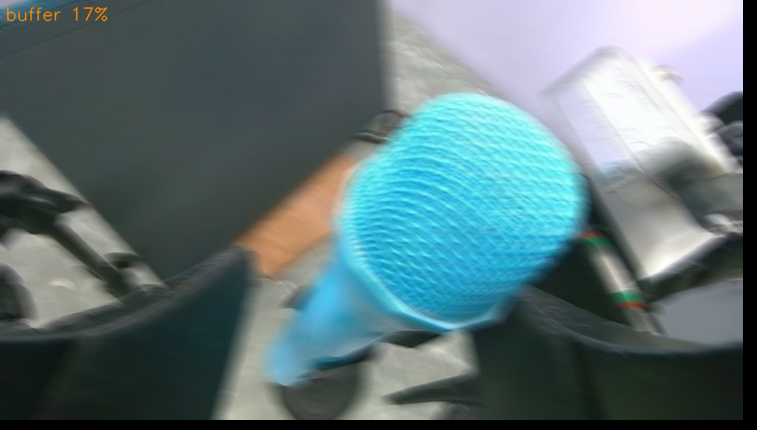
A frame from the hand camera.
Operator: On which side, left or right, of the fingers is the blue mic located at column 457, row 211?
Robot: right
